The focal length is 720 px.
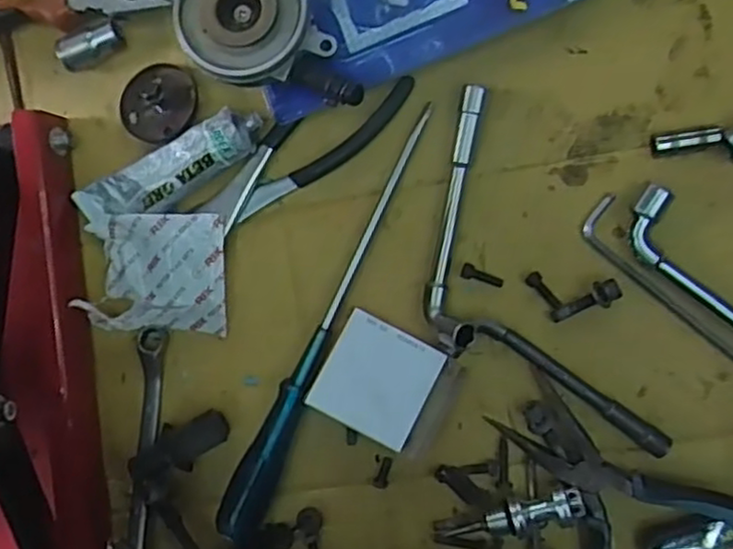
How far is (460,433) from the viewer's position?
450 millimetres

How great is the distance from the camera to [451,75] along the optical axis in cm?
43.3

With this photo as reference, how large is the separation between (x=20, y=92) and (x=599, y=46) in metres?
0.370

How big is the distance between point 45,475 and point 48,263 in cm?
13.0

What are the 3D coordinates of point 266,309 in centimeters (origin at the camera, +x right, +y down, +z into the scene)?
(-6.4, 2.2, 46.1)

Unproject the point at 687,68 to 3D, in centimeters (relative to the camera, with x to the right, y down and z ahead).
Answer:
(19.1, -12.3, 42.6)

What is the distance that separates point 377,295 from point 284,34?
0.534 feet

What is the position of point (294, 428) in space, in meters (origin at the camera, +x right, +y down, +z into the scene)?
(-0.045, 0.097, 0.449)

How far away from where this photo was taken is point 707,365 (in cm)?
43.7

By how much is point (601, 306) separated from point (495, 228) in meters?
0.079

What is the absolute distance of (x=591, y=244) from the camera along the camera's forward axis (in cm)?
43.3

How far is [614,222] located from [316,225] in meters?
0.182

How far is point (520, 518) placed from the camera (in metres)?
0.422

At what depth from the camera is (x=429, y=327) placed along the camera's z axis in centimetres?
43.6

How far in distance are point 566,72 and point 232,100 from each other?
0.206 metres

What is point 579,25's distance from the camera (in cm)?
42.9

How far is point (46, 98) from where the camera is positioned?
0.466 metres

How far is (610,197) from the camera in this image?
1.420 feet
